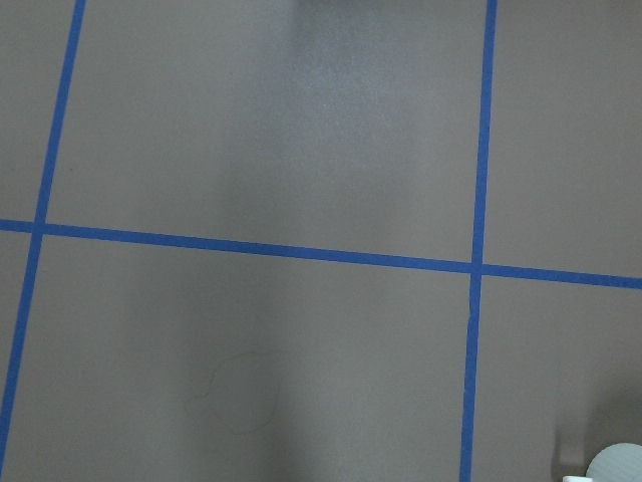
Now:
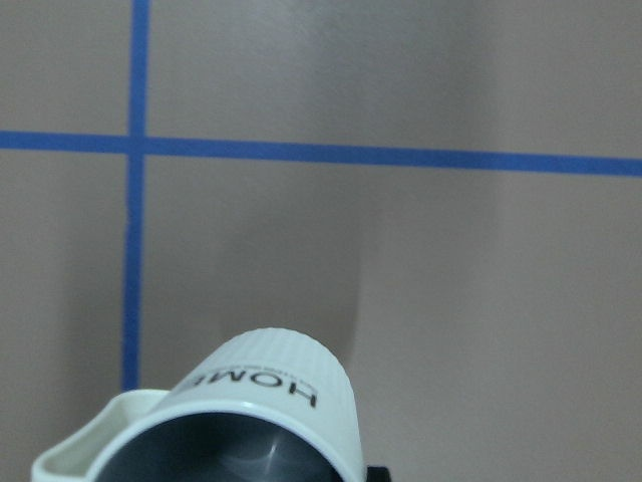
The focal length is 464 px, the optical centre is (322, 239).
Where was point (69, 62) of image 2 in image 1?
[434, 216]
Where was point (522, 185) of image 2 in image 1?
out of view
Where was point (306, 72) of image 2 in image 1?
[578, 228]
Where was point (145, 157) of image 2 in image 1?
[483, 276]
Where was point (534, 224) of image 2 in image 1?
out of view
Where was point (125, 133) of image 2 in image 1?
[468, 260]
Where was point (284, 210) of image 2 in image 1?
[566, 312]
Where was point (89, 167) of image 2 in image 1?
[446, 280]
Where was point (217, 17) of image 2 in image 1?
[524, 193]
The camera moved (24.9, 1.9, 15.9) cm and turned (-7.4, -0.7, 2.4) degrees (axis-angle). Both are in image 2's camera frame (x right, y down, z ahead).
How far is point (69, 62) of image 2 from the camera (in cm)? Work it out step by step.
In image 1: (434, 216)
Lens distortion: small
Corrected for the turn = (434, 216) rotated by (7.4, 0.7, -2.4) degrees = (439, 150)
Disparity in x = 439 - 69 = 370 px
Pixels from centre = 439 - 322 = 117 px
Depth = (focal length × move right - pixels from centre × move ahead) / disparity = (464 × 24.9 - 117 × 15.9) / 370 = (11553.6 - 1860.3) / 370 = 9693.3 / 370 = 26.2 cm
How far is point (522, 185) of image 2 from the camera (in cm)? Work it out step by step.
In image 1: out of view, so can't triangulate
Depth by eye ≈ 26.2 cm
